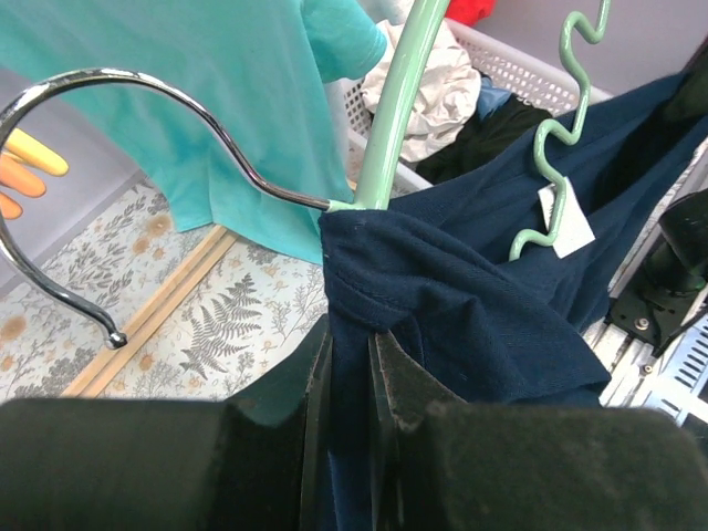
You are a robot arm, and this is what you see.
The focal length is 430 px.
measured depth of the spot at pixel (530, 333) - 146mm
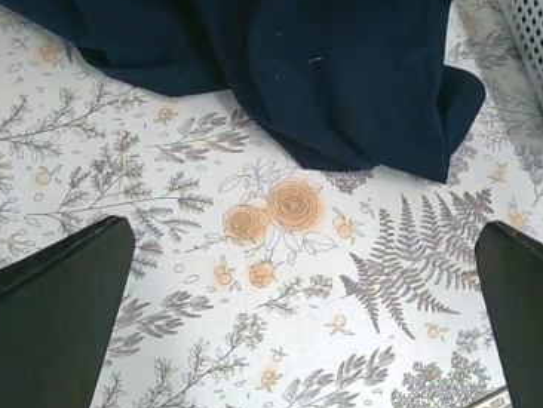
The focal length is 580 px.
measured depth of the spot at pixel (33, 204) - 399mm
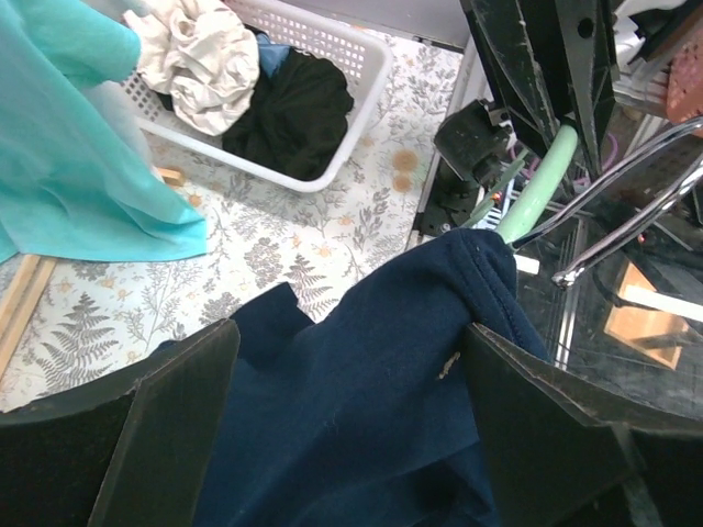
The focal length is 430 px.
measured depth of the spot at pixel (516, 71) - 236mm
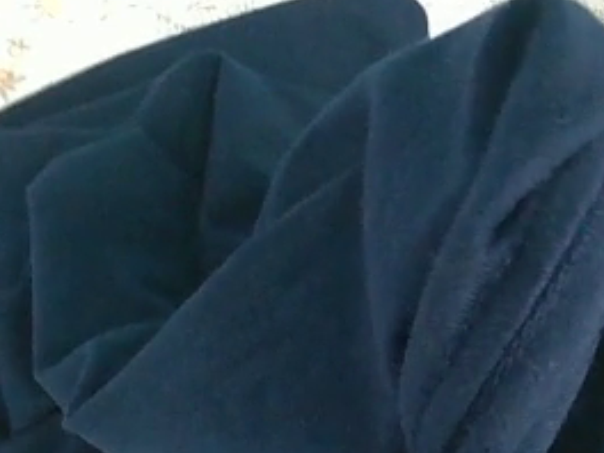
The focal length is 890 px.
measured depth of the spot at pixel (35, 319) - 369mm
